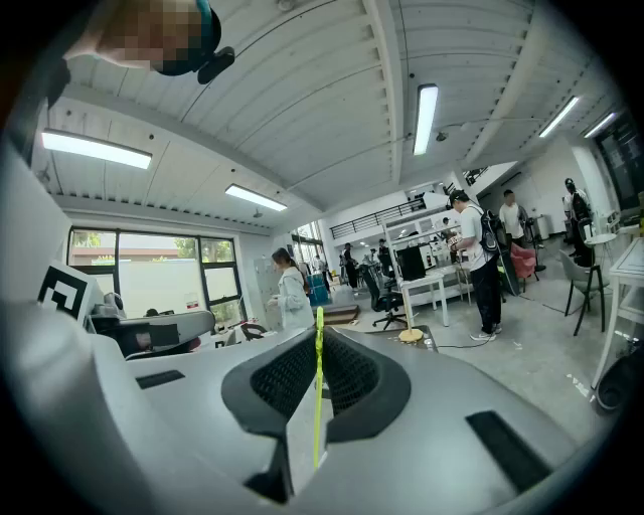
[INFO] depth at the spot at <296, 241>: 18.3 ft
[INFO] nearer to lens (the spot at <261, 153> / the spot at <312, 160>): The spot at <261, 153>
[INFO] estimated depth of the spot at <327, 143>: 5.8 ft
